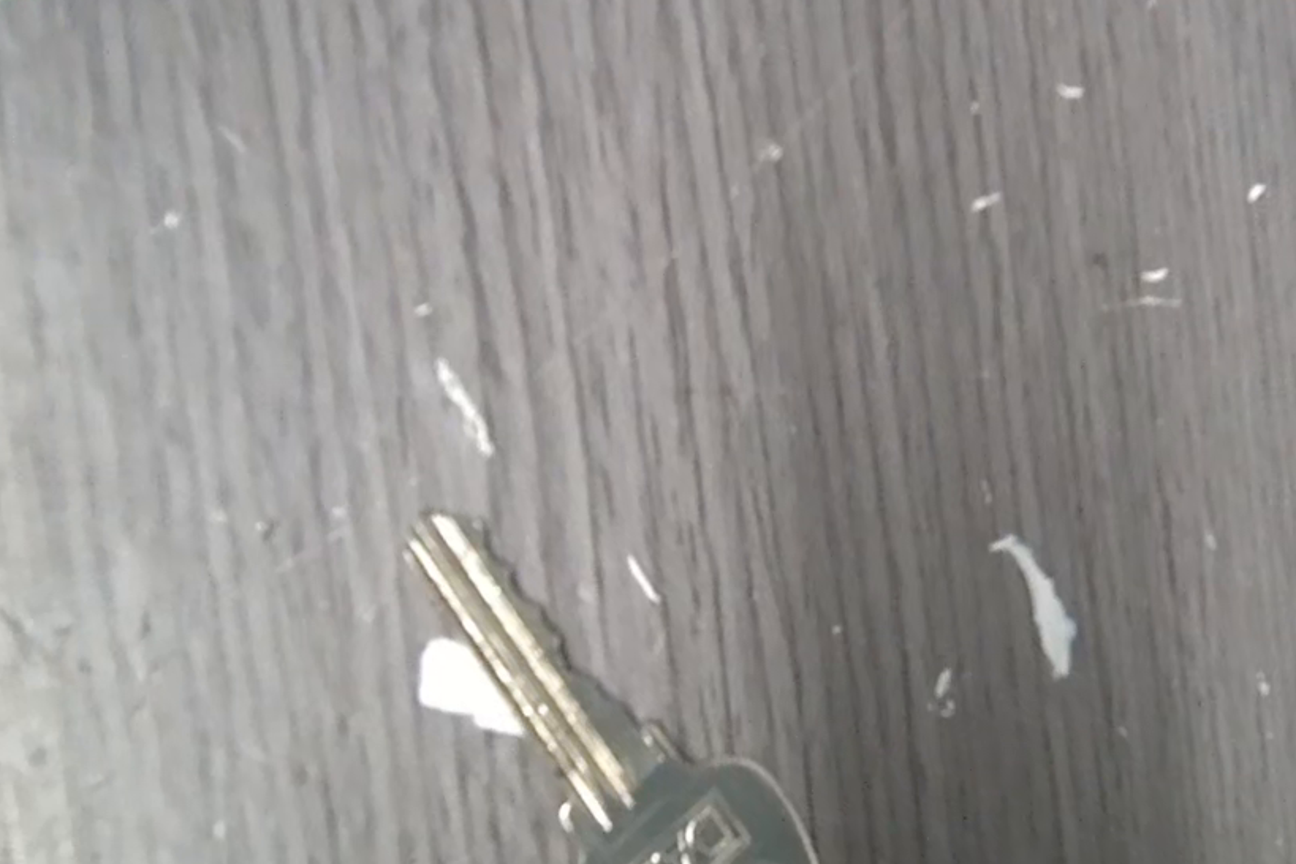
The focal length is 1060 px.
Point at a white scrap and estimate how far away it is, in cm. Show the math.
Location: (1056, 624)
Edge pixels: (1009, 535), (1070, 663)
Apparent size = sqrt((1070 - 1009)**2 + (663 - 535)**2) = 142 px
Actual size ~ 1.5 cm
Distance = focal length * actual size / apparent size = 1060 * 1.5 / 142 = 11.2 cm
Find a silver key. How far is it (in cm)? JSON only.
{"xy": [685, 829], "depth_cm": 10.3}
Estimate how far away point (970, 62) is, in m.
0.115
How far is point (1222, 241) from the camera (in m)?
0.124
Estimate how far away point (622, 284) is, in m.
0.103
